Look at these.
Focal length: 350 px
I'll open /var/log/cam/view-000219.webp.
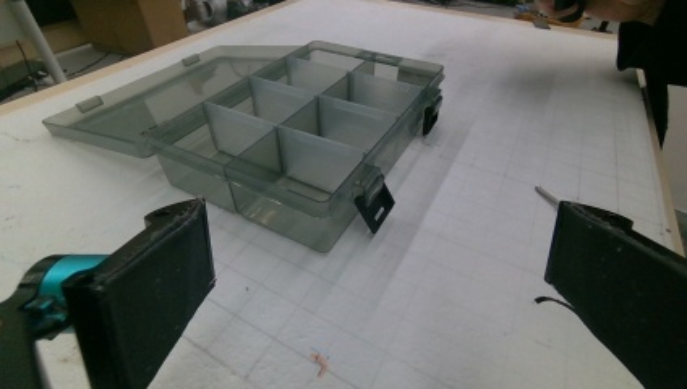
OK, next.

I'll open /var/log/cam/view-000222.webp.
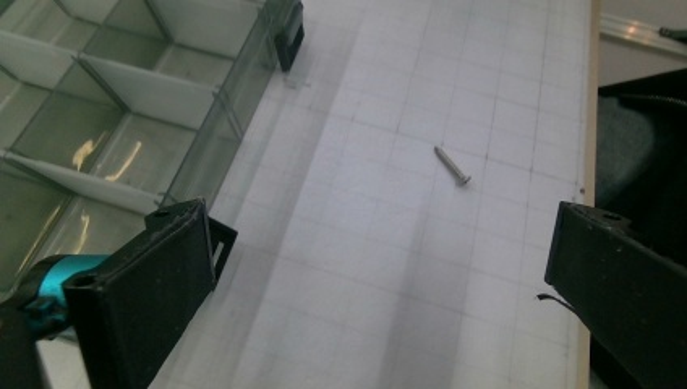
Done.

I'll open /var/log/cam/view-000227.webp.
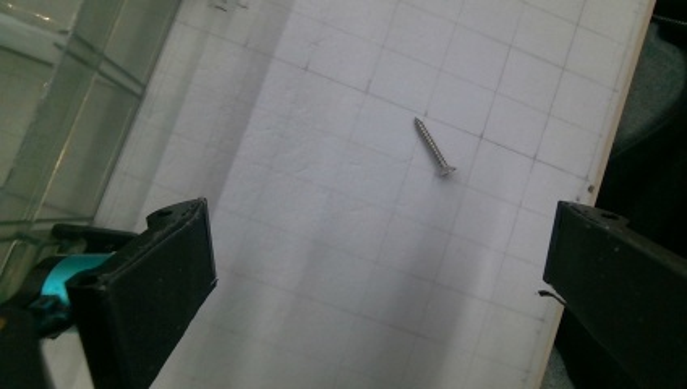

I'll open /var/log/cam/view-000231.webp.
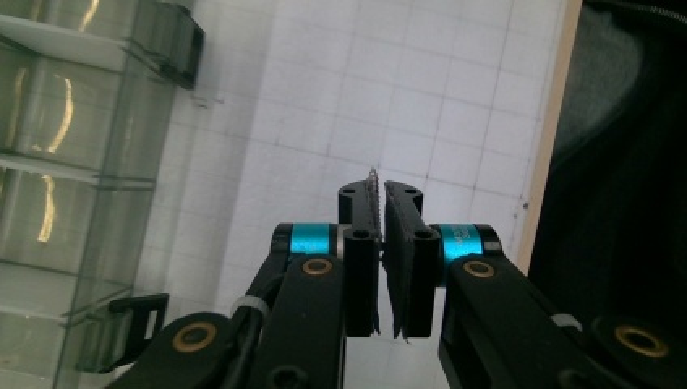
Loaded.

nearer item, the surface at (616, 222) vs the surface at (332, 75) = surface at (332, 75)
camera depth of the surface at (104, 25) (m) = 0.158
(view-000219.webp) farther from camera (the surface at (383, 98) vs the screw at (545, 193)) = surface at (383, 98)
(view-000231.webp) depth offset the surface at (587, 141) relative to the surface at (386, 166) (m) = 0.097
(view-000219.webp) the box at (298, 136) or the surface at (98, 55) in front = box at (298, 136)
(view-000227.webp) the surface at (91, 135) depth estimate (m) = 0.108
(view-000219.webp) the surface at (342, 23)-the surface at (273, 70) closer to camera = surface at (273, 70)
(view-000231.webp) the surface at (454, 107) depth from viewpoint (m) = 0.164
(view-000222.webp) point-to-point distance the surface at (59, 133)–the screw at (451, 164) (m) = 0.173
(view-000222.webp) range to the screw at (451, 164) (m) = 0.172
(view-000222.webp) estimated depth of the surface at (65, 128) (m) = 0.145
